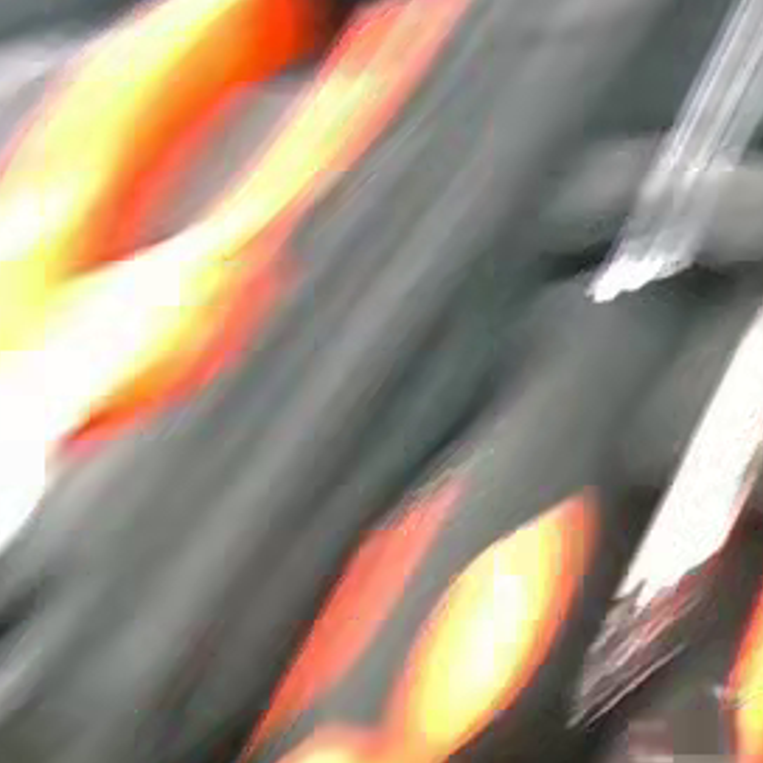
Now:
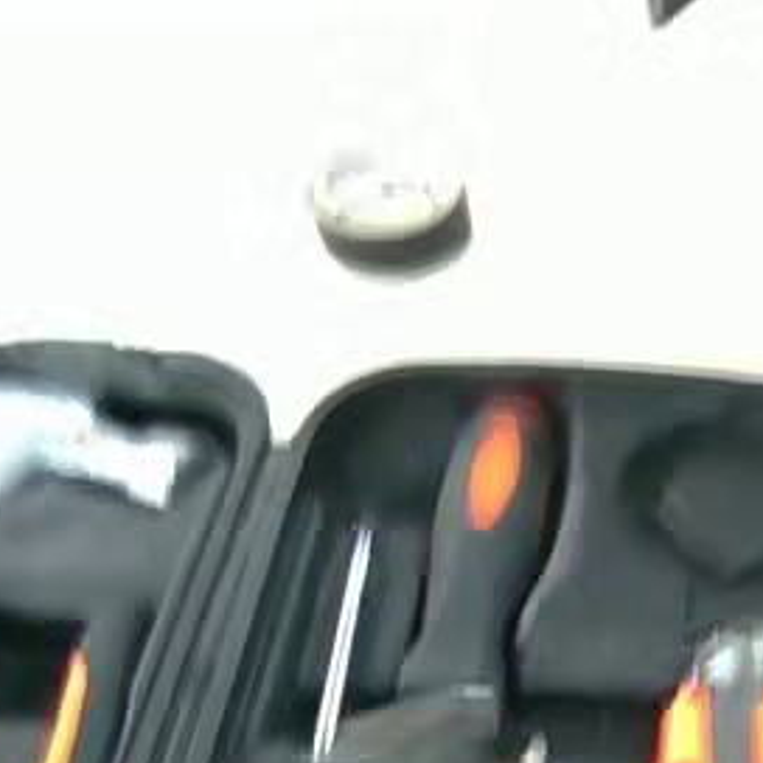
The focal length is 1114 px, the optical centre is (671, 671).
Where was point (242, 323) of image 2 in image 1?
out of view
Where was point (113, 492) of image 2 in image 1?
out of view
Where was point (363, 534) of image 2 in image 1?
out of view
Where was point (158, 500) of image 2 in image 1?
out of view
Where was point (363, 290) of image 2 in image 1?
out of view
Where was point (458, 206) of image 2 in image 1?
out of view
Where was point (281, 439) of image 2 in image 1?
out of view
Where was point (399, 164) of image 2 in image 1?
out of view
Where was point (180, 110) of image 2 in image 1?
out of view
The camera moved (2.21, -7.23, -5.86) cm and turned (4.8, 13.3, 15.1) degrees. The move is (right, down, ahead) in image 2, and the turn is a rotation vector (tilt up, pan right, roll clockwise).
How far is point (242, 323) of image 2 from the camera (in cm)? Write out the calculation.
Same point in image 1: out of view, so can't triangulate
Estimated depth ≈ 32.4 cm
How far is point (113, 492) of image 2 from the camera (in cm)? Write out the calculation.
Same point in image 1: out of view, so can't triangulate
Estimated depth ≈ 25.9 cm
